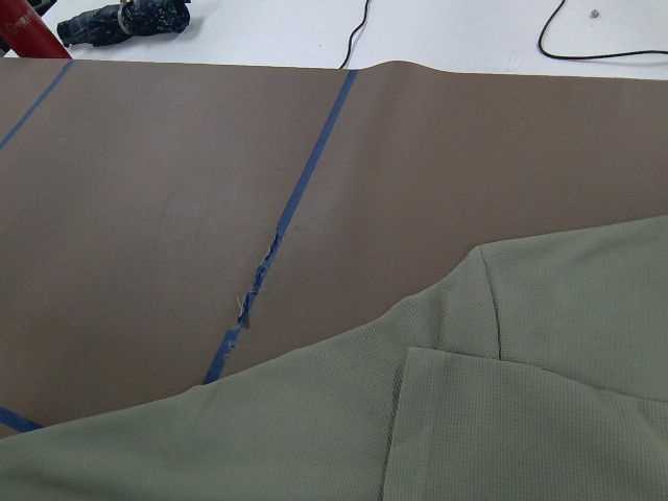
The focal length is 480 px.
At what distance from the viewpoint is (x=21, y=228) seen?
48.1 centimetres

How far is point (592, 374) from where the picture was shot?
285 mm

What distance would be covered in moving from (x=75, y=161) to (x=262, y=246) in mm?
268

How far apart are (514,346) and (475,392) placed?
0.130 feet

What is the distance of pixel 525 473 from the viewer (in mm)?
266

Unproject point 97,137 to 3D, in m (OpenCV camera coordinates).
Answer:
(-0.262, -0.123, 0.531)

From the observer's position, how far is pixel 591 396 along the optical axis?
279 millimetres

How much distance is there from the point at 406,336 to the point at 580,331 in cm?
10.8

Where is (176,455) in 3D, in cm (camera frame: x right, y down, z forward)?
(-10.5, 13.7, 32.0)

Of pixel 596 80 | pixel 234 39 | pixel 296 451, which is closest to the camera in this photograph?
pixel 296 451

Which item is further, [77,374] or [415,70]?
[415,70]

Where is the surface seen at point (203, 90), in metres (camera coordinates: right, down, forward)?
(-0.145, -0.175, 0.531)

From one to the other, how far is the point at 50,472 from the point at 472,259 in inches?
12.94

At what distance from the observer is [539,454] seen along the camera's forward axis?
0.884 ft

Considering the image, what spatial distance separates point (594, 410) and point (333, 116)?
0.32 meters

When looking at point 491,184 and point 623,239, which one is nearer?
point 623,239

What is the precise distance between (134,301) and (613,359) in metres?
0.35

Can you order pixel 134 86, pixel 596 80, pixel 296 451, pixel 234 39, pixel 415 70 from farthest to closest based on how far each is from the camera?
1. pixel 234 39
2. pixel 134 86
3. pixel 415 70
4. pixel 596 80
5. pixel 296 451

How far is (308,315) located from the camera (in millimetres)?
352

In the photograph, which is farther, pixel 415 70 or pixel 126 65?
pixel 126 65

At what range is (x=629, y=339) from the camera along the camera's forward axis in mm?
290

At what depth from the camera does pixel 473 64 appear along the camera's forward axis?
1.969ft

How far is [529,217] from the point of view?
350mm
